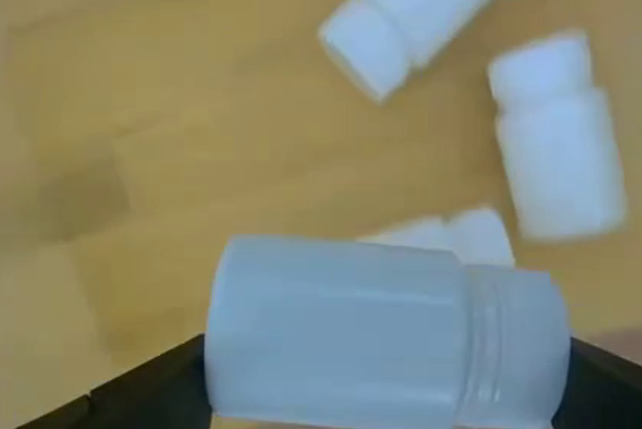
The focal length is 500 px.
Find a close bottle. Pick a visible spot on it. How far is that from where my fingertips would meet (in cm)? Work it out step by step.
Where the fingertips would meet: pixel (381, 351), depth ≈ 10.9 cm
Close bottle: pixel (386, 356), depth ≈ 9.1 cm
Forward = object depth - fingertip depth = 9.1 - 10.9 = -1.8 cm
Right of the fingertips ≈ -0.1 cm
Down from the fingertips ≈ -0.2 cm
Straight-line distance = √(forward² + right² + down²) = √((-1.8)² + (-0.1)² + (-0.2)²) = 1.8 cm
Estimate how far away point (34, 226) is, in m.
0.234
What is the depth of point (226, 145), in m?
0.222
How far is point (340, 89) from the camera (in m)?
0.214
